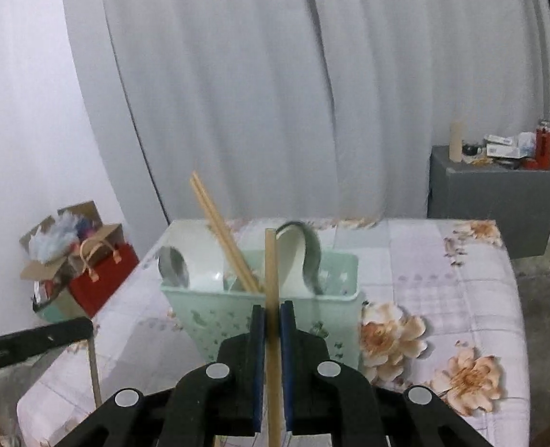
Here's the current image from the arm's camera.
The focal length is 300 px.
**Question:** Locate a grey cabinet and estimate the distance from the camera (mm).
**Answer:** (493, 203), 863 millimeters

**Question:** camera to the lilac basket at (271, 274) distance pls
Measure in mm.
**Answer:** not in the image

**Question:** Does the metal spoon at (174, 265) fall at a range of less than 100 millimeters from the camera? Write 1 for yes and 0 for no.
**Answer:** 0

**Question:** Please tell me whether point (311, 90) or point (194, 159) is farther from the camera.
**Answer:** point (194, 159)

